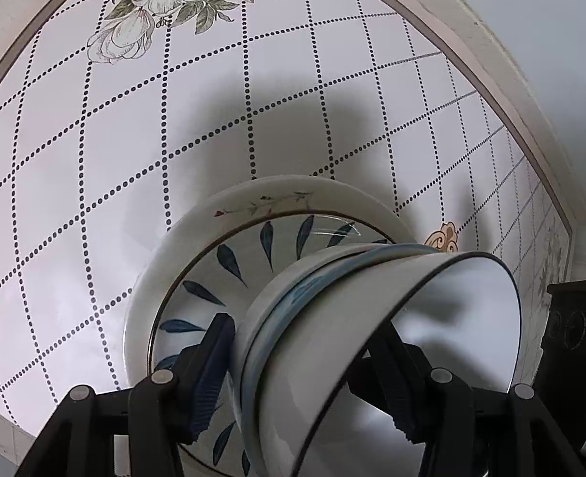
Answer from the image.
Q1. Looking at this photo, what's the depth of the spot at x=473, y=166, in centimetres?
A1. About 26.9 centimetres.

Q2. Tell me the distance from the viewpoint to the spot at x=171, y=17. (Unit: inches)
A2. Roughly 6.3 inches.

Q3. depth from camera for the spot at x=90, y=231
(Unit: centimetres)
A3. Depth: 15.2 centimetres.

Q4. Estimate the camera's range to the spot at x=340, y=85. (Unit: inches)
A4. Around 8.3 inches.

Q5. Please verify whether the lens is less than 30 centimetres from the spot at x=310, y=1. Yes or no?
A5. Yes.

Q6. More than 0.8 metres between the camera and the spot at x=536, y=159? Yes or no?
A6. No.

